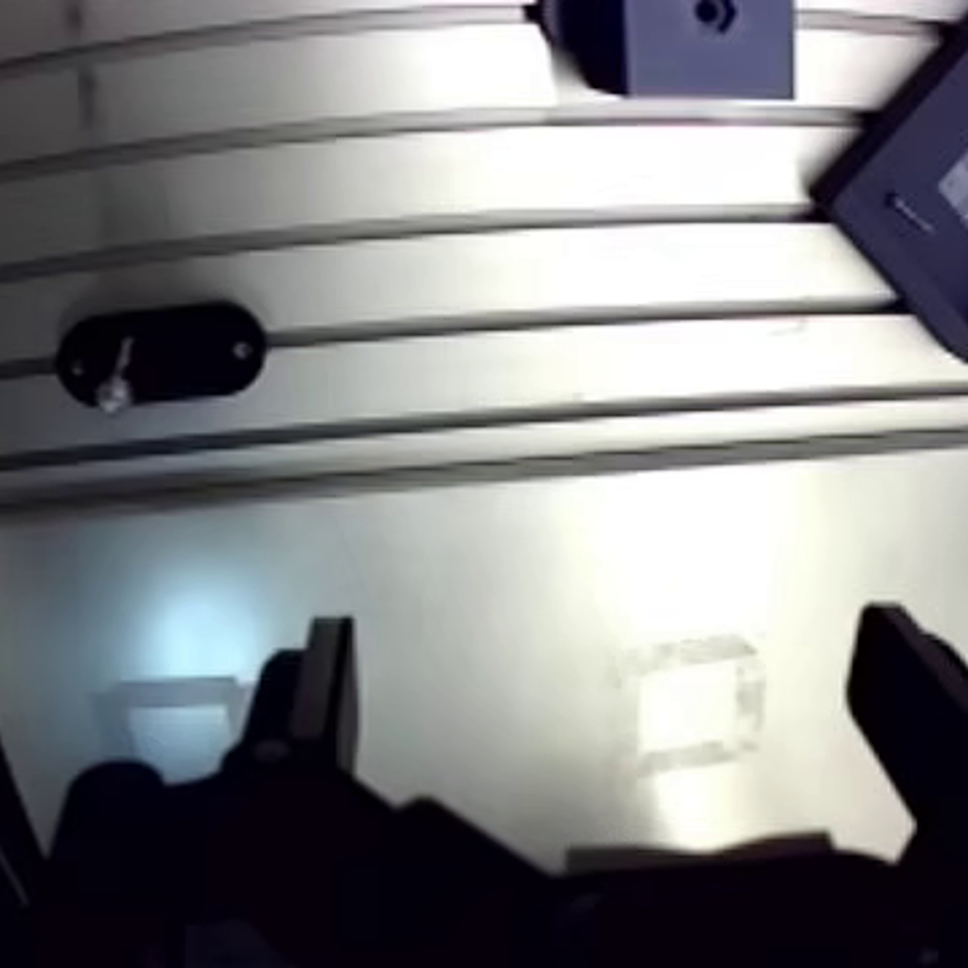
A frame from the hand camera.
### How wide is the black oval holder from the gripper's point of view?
4.7 cm

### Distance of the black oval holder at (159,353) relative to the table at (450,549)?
17.9 cm

